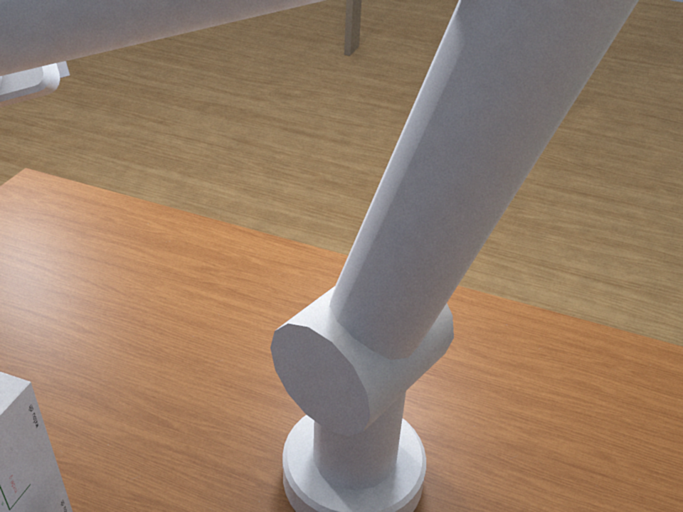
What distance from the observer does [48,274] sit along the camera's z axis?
2.941ft

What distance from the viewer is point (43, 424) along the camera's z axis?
1.880 ft

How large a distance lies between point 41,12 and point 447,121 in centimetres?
24.3

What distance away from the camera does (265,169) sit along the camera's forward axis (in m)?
2.708

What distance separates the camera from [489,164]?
39.1 centimetres

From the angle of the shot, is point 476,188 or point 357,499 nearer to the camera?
point 476,188

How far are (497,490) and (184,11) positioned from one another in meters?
0.499

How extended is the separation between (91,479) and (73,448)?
0.137 feet

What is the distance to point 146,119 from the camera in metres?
2.958

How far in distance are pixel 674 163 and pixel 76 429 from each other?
2.658 m

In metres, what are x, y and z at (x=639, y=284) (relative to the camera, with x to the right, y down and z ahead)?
(0.898, 0.085, 2.285)

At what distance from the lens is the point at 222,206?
8.266 feet

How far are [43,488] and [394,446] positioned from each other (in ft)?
0.925

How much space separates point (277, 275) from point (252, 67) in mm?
2621

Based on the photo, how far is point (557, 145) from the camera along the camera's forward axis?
292.2 centimetres

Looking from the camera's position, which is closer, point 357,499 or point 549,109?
point 549,109

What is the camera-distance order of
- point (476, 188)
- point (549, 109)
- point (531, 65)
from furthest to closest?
1. point (476, 188)
2. point (549, 109)
3. point (531, 65)

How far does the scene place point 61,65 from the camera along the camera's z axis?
73.4 centimetres

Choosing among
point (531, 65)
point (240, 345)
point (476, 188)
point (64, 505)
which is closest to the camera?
point (531, 65)

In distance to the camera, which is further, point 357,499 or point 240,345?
point 240,345

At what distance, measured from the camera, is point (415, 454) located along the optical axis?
2.206ft

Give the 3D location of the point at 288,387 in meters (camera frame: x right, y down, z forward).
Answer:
(-0.041, 0.102, 0.586)

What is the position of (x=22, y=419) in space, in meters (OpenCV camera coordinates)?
(-0.230, 0.118, 0.546)
